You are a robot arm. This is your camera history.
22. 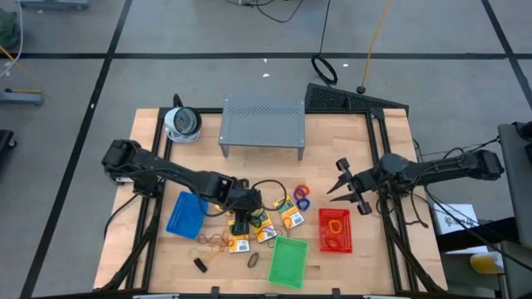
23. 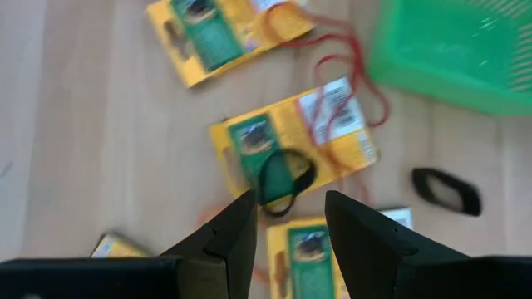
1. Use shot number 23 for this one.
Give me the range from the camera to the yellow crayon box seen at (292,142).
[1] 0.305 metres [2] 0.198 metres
2
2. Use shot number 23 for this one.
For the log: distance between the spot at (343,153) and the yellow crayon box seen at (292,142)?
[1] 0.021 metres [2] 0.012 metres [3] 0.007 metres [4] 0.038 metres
4
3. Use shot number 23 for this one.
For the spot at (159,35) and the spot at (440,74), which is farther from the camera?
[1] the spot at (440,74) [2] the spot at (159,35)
2
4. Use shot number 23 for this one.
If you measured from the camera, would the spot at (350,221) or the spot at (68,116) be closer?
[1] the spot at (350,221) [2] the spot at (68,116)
1
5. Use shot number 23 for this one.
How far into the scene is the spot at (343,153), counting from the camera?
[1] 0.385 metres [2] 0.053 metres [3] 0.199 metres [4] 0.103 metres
3
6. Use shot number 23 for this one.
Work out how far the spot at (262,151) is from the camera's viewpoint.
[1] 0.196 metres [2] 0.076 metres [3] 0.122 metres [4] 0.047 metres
1
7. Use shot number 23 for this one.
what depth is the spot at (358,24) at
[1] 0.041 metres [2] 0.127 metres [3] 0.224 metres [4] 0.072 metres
3
